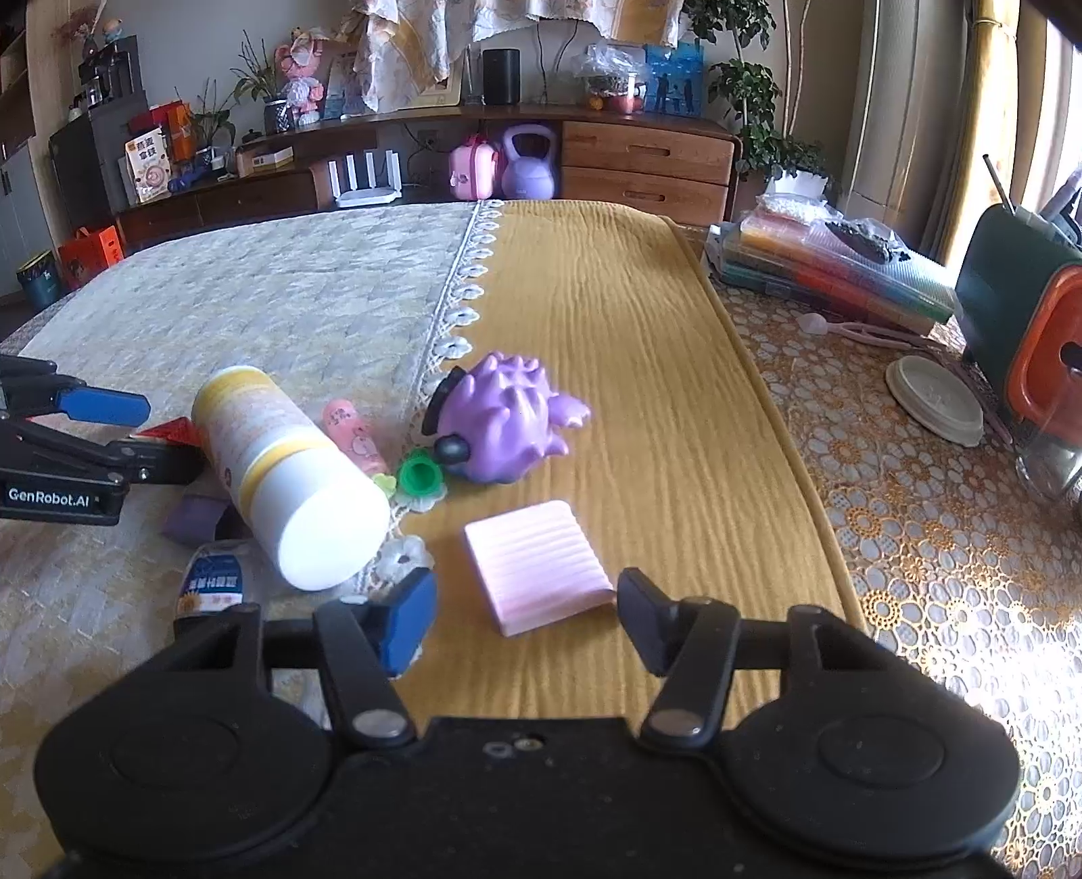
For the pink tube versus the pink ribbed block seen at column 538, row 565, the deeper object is the pink tube.
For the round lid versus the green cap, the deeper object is the round lid.
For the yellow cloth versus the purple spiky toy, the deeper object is the yellow cloth.
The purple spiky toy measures 0.051 m across.
